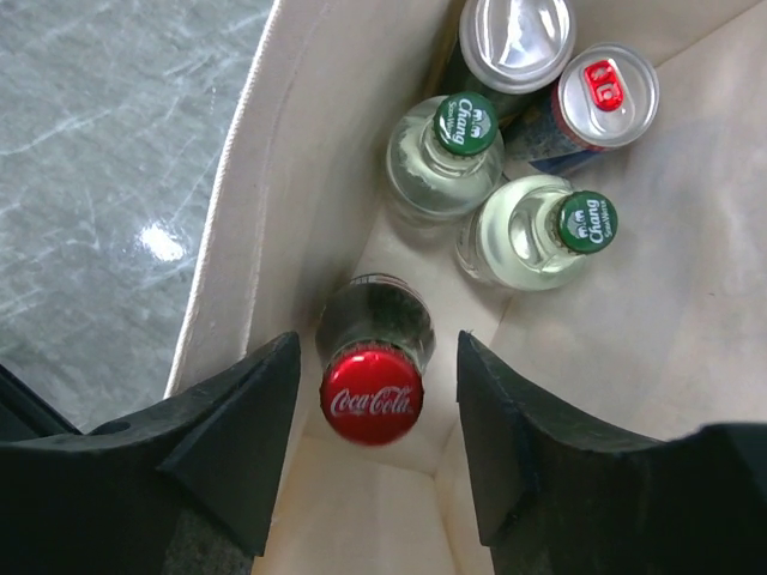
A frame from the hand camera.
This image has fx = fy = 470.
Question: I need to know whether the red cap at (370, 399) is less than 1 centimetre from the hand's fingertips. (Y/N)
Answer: N

